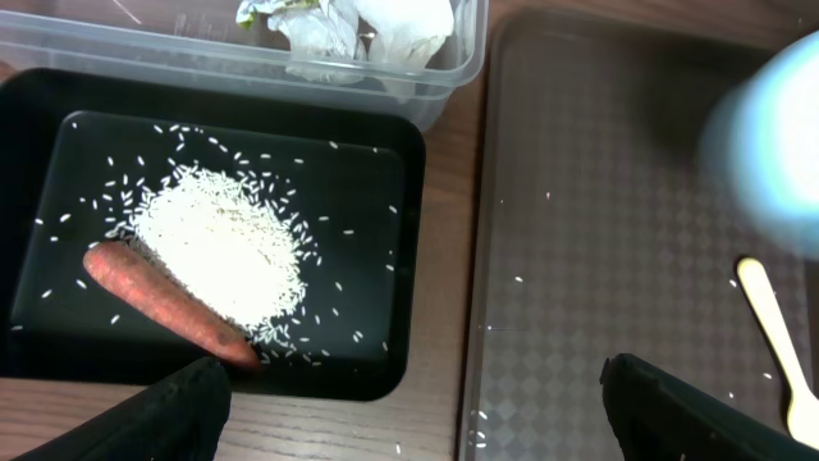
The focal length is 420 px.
Query: How far away is the black tray at pixel 78,119 from the hand's fingertips?
(A) 17.2 cm (B) 33.2 cm (C) 8.9 cm (D) 64.1 cm
Result: (B)
